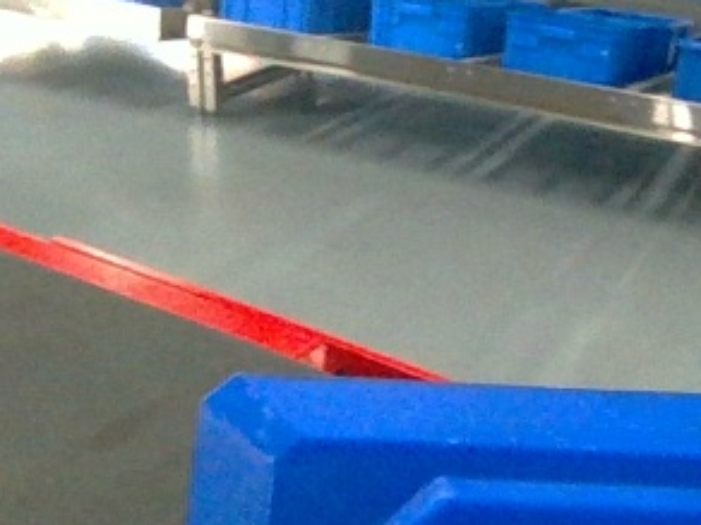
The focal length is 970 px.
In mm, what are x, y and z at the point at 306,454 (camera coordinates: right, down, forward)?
(-3, 12, 62)

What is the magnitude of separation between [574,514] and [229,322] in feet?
1.73

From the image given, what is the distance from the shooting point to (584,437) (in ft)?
0.21

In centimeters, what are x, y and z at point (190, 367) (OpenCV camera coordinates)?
(-8.6, 5.8, 52.9)

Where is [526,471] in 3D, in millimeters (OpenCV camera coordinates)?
(12, 14, 64)

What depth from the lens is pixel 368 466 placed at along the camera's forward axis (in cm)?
6.3

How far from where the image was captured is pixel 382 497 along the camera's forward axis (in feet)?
0.21

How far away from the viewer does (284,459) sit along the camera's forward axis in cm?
6.2

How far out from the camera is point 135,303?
0.59 m

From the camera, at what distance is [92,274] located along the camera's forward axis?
24.85 inches

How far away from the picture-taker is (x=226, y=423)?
2.62 inches

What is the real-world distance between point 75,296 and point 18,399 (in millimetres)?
112

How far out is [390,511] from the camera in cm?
6.4

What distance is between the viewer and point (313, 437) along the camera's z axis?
2.45 inches
